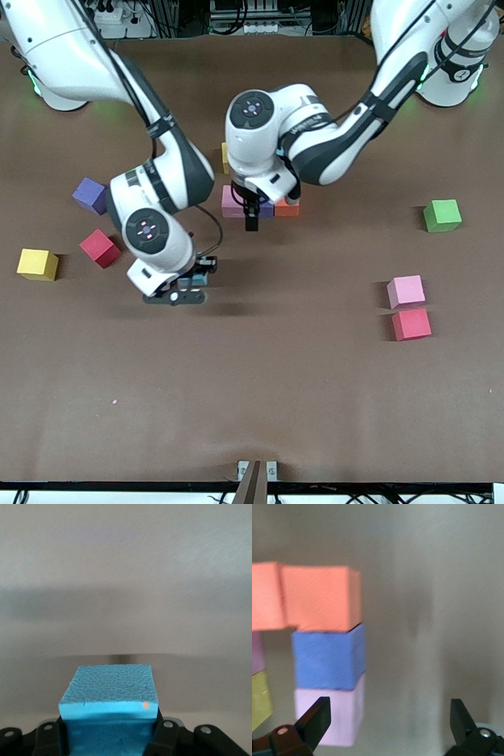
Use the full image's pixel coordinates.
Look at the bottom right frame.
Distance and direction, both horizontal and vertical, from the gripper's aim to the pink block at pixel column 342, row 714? Left by 5.1 cm, down by 2.4 cm.
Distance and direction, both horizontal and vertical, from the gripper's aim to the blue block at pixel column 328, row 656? Left by 6.3 cm, up by 3.6 cm.
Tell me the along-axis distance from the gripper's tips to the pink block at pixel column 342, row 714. 3.6 cm.
